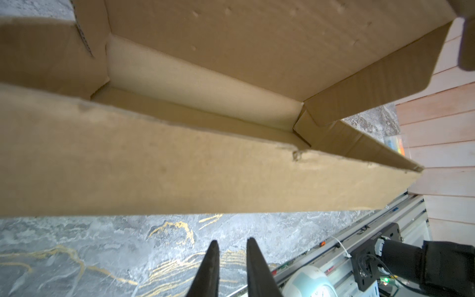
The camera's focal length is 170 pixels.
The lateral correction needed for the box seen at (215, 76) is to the left.
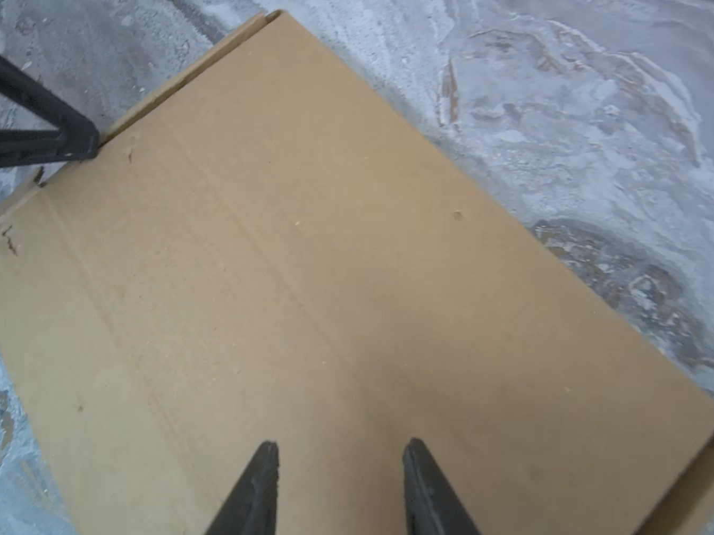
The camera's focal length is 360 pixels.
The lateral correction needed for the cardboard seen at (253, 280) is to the left.
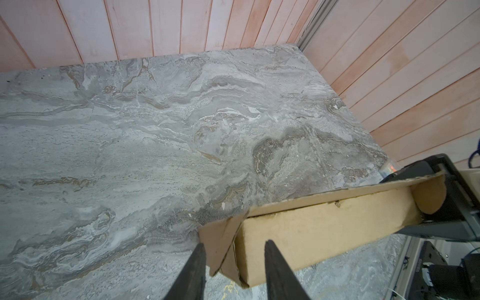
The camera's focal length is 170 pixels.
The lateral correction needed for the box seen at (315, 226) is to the right.
